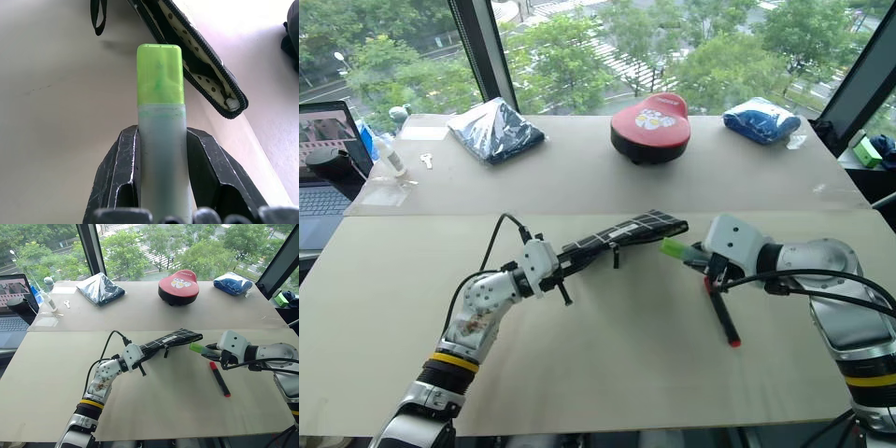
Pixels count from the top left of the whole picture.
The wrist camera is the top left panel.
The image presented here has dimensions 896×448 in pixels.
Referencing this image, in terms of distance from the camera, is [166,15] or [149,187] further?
[166,15]

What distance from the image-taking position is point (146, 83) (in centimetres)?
9.0

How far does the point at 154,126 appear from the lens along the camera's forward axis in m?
0.09

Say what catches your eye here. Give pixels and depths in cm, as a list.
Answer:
- highlighter [161, 107]: 8.8 cm

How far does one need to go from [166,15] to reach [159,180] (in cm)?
11.6

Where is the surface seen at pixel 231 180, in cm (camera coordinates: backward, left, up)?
(-5.9, -2.7, -2.2)

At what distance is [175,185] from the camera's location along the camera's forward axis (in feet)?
0.27

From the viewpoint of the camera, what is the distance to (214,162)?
0.210 ft

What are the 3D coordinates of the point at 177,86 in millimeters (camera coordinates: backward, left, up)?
(-91, -15, 13)

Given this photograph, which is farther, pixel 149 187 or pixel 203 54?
pixel 203 54

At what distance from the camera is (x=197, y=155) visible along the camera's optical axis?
75 millimetres

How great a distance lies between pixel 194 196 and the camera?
0.257 feet

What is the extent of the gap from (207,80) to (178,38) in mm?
40

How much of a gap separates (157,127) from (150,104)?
0.01 m

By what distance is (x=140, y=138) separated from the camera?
3.45 inches

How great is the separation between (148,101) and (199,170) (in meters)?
0.04

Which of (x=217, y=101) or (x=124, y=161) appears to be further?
(x=217, y=101)

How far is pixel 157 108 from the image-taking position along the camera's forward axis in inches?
3.44
